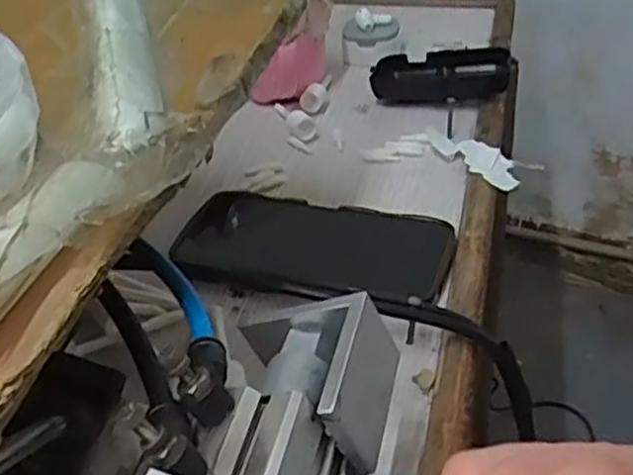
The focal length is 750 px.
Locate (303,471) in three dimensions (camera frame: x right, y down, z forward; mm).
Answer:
(-4, 76, 242)

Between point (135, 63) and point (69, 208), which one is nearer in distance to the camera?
point (69, 208)

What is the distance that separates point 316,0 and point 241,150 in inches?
7.24

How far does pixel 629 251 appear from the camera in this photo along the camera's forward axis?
1482 millimetres

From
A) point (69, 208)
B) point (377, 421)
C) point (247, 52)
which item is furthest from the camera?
point (247, 52)

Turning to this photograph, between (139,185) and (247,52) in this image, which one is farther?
(247,52)

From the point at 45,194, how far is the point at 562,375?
129.1 centimetres

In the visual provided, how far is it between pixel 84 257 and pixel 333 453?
0.108m

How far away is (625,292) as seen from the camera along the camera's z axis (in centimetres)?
150.7

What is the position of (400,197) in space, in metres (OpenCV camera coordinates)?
(0.058, -0.028, 0.519)

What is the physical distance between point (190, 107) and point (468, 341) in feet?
0.608

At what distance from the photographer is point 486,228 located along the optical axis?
47.1 centimetres

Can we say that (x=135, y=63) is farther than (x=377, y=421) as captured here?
Yes

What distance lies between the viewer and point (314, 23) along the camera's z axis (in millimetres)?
405

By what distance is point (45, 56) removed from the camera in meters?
0.368

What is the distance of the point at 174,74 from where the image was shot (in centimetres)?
33.7

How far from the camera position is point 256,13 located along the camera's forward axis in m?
0.377

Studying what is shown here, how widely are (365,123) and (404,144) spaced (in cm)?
5.2

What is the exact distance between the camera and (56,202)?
0.247m

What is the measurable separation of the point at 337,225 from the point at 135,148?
8.77 inches

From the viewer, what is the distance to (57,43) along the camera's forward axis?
375 millimetres

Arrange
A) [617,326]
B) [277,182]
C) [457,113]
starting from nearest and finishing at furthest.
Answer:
[277,182]
[457,113]
[617,326]

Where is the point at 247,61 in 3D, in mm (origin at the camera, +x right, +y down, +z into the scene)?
(-32, -81, 346)
